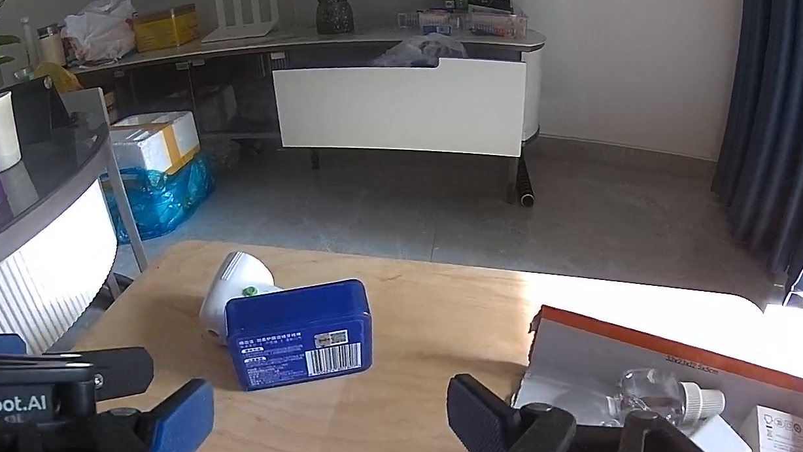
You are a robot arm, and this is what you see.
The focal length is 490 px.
Between the box seen at column 300, row 343 and the white charger seen at column 720, row 441, the distance is 0.268 m.
The breadth of the box is about 0.089 m.
Weighing the orange-rimmed tray against the white charger for camera distance, the nearer is the white charger.
